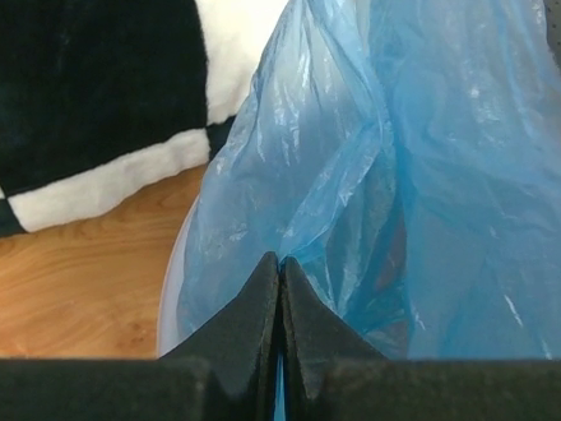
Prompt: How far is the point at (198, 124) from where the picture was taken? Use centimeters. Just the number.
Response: 41

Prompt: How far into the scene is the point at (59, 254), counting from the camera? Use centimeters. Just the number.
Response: 47

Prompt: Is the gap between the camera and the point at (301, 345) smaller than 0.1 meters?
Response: yes

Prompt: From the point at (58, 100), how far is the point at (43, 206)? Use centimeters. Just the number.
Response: 8

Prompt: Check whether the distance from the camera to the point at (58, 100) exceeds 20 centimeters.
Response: yes

